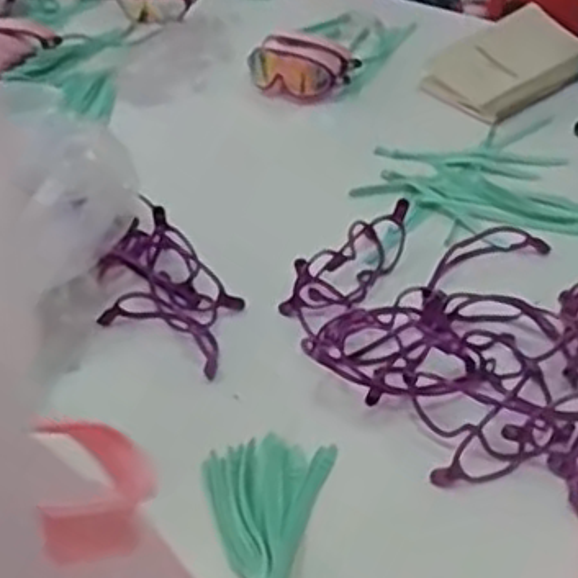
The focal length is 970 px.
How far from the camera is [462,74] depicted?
4.317 ft

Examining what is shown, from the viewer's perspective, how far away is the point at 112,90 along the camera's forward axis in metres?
1.419

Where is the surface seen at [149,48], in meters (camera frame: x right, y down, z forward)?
(-0.204, -0.357, 1.498)

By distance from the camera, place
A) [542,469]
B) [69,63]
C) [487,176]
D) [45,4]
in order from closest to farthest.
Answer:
[542,469] < [487,176] < [69,63] < [45,4]

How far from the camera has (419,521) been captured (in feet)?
2.728

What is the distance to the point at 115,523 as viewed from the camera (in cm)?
32.3

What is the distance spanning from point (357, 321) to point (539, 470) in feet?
0.756

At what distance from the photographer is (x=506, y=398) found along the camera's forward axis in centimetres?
81.7

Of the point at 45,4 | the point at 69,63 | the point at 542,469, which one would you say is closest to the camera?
the point at 542,469

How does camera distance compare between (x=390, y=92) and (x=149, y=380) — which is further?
(x=390, y=92)

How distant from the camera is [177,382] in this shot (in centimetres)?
95.3

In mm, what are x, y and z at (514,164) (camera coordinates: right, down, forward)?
(273, -150, 1163)

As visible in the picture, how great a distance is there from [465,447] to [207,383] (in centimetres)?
27.0

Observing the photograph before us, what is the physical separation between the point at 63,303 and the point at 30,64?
58.9cm

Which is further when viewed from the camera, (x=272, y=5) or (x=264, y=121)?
(x=272, y=5)

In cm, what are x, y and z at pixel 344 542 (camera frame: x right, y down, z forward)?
(4.9, 22.5, 85.1)

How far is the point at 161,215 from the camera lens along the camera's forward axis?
107.2 centimetres

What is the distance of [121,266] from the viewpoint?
106.5 cm

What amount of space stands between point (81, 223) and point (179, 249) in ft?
0.368

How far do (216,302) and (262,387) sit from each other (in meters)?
0.135

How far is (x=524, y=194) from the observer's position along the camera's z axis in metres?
1.114

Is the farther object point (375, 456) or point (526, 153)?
point (526, 153)

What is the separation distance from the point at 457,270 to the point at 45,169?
1.442 feet
